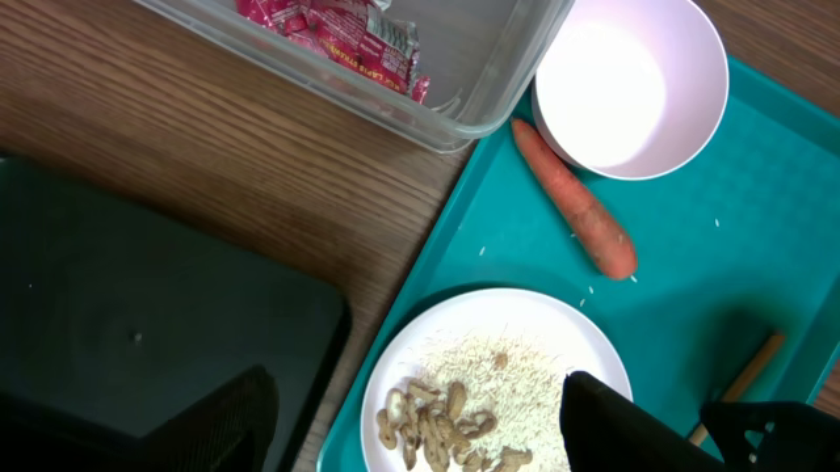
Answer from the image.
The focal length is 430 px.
If the jaws kept going straight ahead, would they pass within 5cm of the carrot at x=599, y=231? Write 1 for yes and 0 for no. Answer: 0
What distance along the pointing axis separates the jaws from the carrot? Answer: Around 18.2cm
